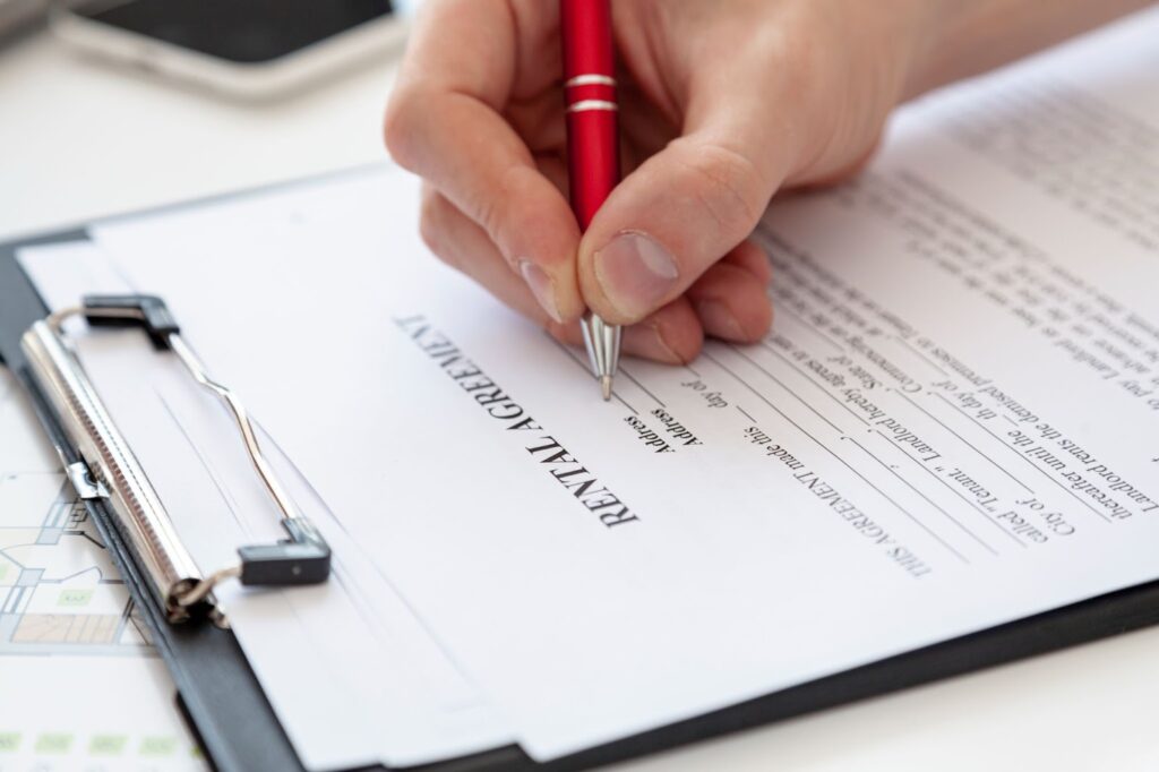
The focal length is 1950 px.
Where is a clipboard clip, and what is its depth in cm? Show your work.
Location: (135, 480)
Opposite edges: (51, 316), (252, 584)
Apparent size = √((252 - 51)² + (584 - 316)²) = 335 px
Real size ≈ 10.0 cm
Distance from the camera = focal length × real size / apparent size = 1950 × 10.0 / 335 = 58.2 cm
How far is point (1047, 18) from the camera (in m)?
0.809
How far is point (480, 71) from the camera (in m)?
0.671
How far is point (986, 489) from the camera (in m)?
0.581
